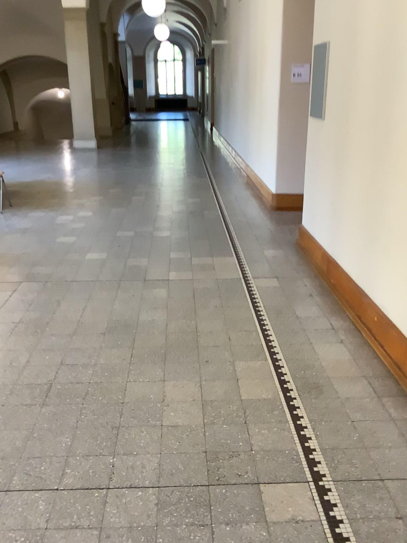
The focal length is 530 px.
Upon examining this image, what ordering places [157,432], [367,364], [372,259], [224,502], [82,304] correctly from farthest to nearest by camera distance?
[82,304], [372,259], [367,364], [157,432], [224,502]

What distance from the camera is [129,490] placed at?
2.12 meters

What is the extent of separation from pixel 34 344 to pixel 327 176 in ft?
8.79

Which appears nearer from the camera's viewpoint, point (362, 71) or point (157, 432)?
point (157, 432)

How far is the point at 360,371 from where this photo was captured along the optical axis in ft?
9.76

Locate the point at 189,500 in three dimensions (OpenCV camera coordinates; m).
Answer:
(-0.05, 0.88, 2.07)

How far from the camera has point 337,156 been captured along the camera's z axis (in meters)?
4.14

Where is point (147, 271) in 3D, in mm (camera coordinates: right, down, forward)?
(-481, 3, 4533)

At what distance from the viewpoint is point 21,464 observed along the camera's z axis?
7.37 feet

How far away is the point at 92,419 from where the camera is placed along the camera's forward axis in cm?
255

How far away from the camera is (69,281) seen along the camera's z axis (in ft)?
14.1

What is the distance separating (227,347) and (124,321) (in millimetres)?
769

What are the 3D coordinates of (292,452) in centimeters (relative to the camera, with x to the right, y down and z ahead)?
(39, 79, 233)

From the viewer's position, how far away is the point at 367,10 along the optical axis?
3368 mm

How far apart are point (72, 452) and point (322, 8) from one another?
3976mm

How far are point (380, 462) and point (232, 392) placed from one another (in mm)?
820

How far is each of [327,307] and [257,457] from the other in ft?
5.88

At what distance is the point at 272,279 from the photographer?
438 cm

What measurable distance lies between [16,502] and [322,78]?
3.88 metres

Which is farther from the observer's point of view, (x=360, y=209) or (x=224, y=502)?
(x=360, y=209)

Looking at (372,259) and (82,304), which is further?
(82,304)

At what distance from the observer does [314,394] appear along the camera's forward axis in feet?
9.07

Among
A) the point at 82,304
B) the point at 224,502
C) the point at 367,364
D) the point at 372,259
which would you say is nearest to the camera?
the point at 224,502
